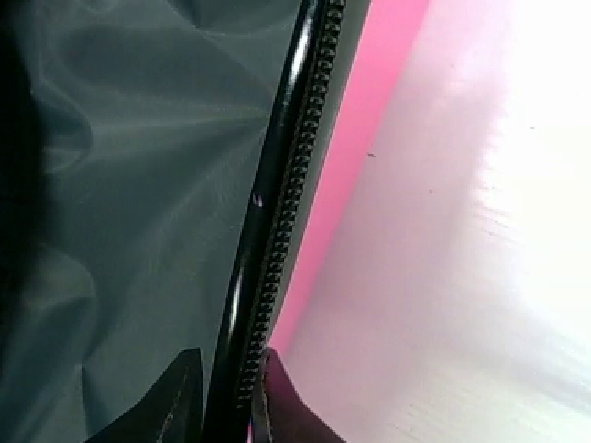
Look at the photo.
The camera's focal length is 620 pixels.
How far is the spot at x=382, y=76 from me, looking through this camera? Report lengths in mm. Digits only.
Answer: 215
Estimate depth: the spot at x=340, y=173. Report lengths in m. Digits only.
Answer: 0.221
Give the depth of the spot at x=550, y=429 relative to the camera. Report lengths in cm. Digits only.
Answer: 20.0
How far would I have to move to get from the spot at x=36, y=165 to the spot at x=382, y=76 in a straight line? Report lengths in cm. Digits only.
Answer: 13.1
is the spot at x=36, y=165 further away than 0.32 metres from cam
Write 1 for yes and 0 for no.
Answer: 0
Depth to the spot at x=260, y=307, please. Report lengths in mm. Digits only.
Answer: 110
